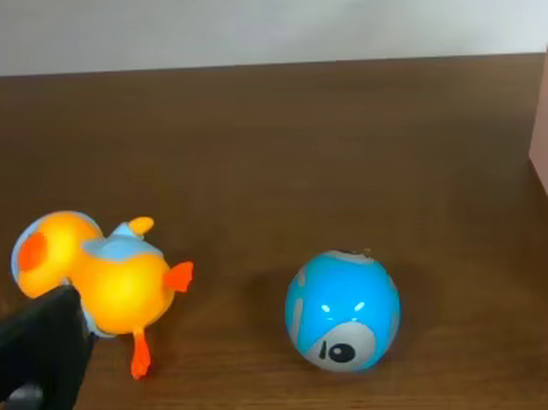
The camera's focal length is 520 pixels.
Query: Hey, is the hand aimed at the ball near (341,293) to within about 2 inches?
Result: Nope
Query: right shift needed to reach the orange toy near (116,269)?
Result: Nope
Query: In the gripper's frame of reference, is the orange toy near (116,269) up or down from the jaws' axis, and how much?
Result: Down 11.5 centimetres
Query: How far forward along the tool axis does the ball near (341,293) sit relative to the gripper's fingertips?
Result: Approximately 11.4 centimetres
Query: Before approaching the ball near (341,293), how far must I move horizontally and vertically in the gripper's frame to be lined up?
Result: Right 0.2 centimetres; down 10.5 centimetres
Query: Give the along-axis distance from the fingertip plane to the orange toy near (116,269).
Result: Approximately 14.1 centimetres
